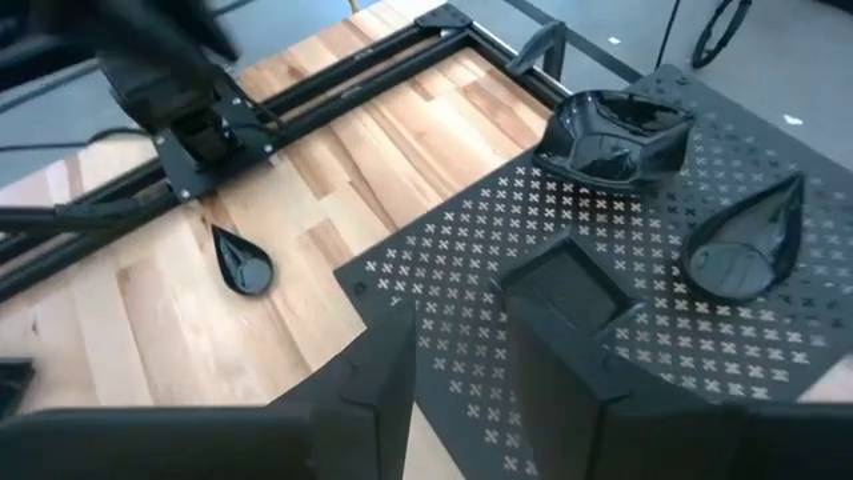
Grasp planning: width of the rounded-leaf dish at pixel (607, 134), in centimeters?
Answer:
About 8.8cm.
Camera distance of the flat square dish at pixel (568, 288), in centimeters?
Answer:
About 25.1cm.
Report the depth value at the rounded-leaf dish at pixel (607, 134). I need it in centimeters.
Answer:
About 29.7cm.
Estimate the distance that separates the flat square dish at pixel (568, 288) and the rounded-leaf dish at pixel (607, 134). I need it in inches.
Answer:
About 4.7in.
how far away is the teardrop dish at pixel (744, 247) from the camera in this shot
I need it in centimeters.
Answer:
About 24.3cm.
